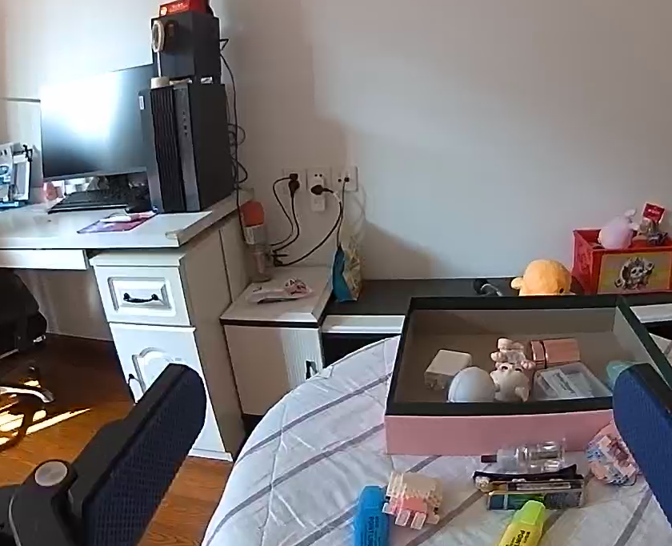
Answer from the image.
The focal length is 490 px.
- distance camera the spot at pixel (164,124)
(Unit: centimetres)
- 129.7 centimetres
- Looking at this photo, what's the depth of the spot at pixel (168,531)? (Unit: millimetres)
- 1154 millimetres
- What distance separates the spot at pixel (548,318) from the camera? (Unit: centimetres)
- 59.4 centimetres
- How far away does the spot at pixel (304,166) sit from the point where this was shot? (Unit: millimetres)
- 1618 millimetres
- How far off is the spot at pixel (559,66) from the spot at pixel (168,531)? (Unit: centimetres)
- 181.5 centimetres
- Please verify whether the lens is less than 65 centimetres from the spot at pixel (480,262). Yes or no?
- no
